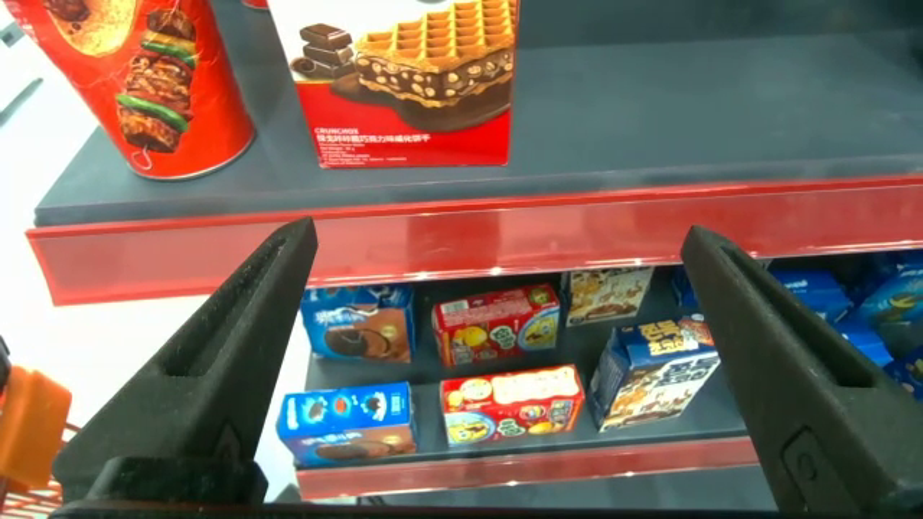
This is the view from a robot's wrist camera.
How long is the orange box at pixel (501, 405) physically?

about 5.4 inches

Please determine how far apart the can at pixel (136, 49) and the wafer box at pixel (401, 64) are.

about 4.2 inches

